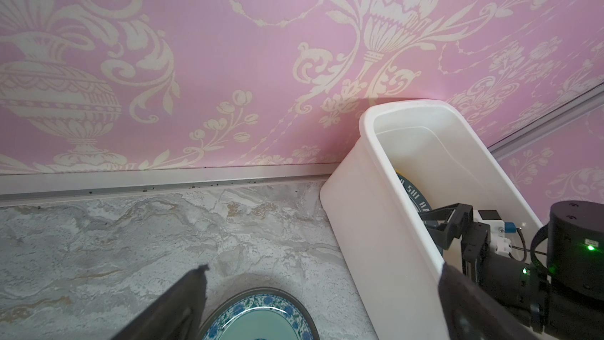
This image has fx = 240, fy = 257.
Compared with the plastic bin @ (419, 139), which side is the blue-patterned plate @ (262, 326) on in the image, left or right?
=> left
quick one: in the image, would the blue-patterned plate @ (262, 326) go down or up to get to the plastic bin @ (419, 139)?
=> up
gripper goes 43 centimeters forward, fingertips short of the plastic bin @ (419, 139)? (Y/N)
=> N
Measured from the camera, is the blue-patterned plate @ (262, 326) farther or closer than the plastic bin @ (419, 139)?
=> closer
